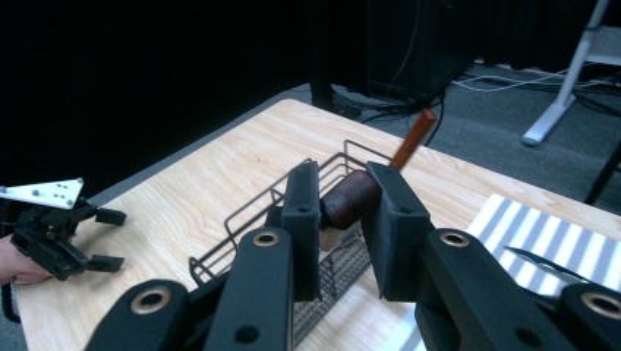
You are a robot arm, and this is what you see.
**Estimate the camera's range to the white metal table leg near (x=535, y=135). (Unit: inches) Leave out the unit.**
54.5

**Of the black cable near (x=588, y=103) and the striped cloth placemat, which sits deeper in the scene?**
black cable

